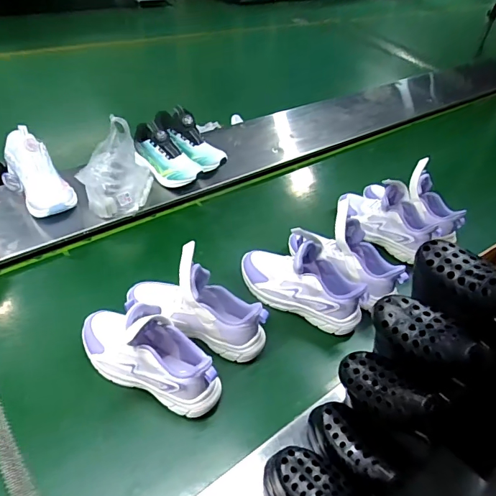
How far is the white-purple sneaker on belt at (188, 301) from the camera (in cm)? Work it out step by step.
Endpoints: (153, 281), (241, 363)
True size ≈ 20.8 cm
Apparent size = √((241 - 153)² + (363 - 281)²) = 120 px
Focal length ≈ 430 px
Depth = focal length · true size / apparent size = 430 · 20.8 / 120 = 74.5 cm
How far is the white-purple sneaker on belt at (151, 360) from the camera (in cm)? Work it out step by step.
Endpoints: (97, 310), (206, 414)
True size ≈ 23.7 cm
Apparent size = √((206 - 97)² + (414 - 310)²) = 151 px
Depth = focal length · true size / apparent size = 430 · 23.7 / 151 = 67.5 cm
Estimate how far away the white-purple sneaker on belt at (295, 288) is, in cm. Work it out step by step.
Endpoints: (242, 258), (362, 314)
True size ≈ 25.3 cm
Apparent size = √((362 - 242)² + (314 - 258)²) = 132 px
Depth = focal length · true size / apparent size = 430 · 25.3 / 132 = 82.4 cm
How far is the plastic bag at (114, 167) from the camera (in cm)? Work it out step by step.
Endpoints: (109, 116), (148, 197)
True size ≈ 20.8 cm
Apparent size = √((148 - 109)² + (197 - 116)²) = 90 px
Depth = focal length · true size / apparent size = 430 · 20.8 / 90 = 99.4 cm
